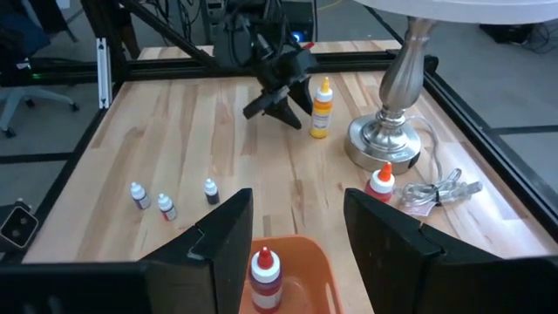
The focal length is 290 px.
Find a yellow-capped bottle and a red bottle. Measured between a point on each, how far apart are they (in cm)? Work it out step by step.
Yellow-capped bottle: pixel (324, 95), depth ≈ 48.3 cm
Red bottle: pixel (378, 188), depth ≈ 34.6 cm
Difference across the image ≈ 14.9 cm
Depth difference = 48.3 − 34.6 = 13.7 cm
Straight-line distance = √(difference across the image² + depth difference²) = √(14.9² + 13.7²) = 20.2 cm
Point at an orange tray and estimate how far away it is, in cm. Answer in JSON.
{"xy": [310, 293], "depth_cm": 33.0}
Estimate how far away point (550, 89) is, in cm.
222.0
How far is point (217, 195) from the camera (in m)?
0.426
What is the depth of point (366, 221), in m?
0.091
